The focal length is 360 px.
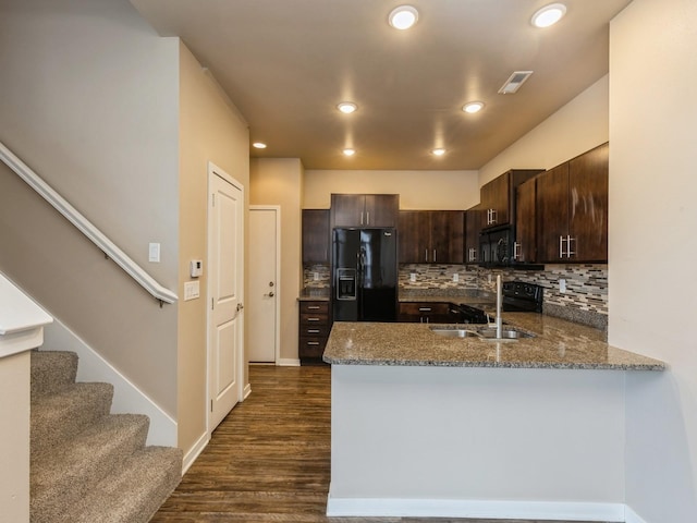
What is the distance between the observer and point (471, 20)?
6.53 ft

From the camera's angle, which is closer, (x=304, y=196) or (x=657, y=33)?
(x=657, y=33)

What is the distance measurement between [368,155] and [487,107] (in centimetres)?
169

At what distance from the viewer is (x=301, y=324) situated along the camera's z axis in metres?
4.65

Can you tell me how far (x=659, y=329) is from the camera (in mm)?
1671

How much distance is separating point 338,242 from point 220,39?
2.76 metres

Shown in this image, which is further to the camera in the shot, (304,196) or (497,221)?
(304,196)

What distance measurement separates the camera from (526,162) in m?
3.70

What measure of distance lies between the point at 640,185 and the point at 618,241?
12.0 inches

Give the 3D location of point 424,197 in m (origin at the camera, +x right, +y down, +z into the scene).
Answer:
(1.12, -0.94, 5.29)

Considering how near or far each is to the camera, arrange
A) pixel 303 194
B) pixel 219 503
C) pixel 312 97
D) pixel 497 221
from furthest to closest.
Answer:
1. pixel 303 194
2. pixel 497 221
3. pixel 312 97
4. pixel 219 503

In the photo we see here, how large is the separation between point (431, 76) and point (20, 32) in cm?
271

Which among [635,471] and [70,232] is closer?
[635,471]

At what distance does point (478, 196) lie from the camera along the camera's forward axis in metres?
5.22

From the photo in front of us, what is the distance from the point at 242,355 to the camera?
11.2 feet

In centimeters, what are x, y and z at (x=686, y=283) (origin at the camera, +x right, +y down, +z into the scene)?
(145, 10, 153)

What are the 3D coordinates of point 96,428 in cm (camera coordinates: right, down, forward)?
(-146, 97, 206)

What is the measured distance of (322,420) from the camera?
10.1ft

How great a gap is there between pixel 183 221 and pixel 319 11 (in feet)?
4.77

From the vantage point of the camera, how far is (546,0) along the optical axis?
184cm

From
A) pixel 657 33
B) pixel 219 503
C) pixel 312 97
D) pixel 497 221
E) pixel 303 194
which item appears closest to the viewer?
pixel 657 33

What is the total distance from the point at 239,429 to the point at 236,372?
0.58 meters

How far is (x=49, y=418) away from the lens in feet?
5.97
